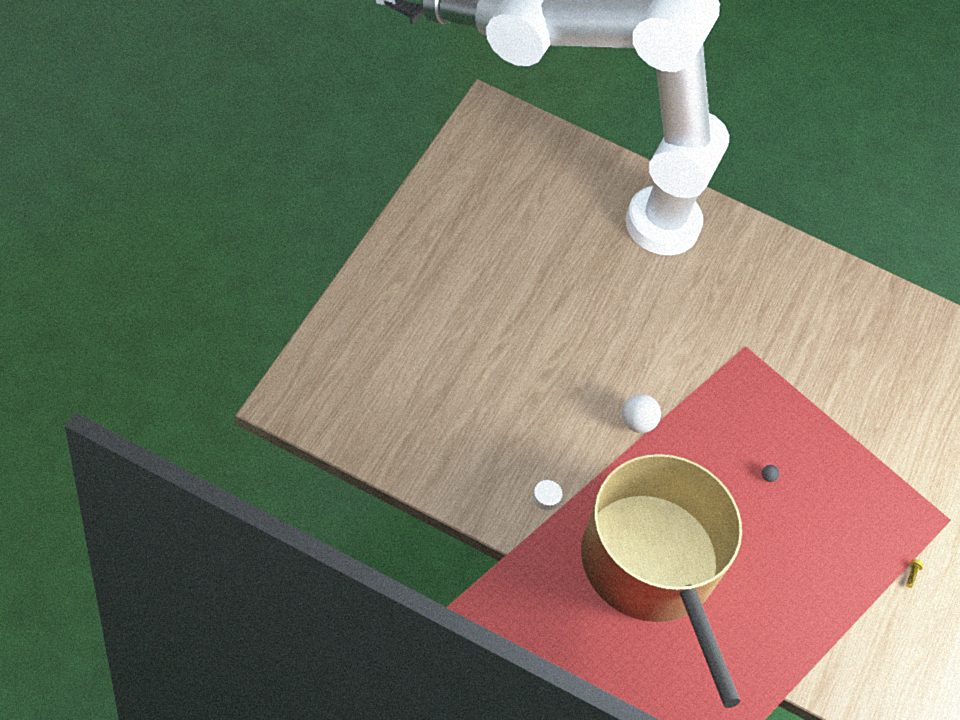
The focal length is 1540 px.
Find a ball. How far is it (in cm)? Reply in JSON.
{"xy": [641, 413], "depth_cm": 220.6}
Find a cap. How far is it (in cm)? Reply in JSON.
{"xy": [547, 495], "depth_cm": 215.6}
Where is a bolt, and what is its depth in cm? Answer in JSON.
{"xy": [914, 571], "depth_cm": 217.0}
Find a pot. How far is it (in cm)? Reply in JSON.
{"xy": [664, 546], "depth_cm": 215.0}
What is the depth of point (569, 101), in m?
3.56
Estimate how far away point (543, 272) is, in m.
2.39
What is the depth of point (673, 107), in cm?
221.2
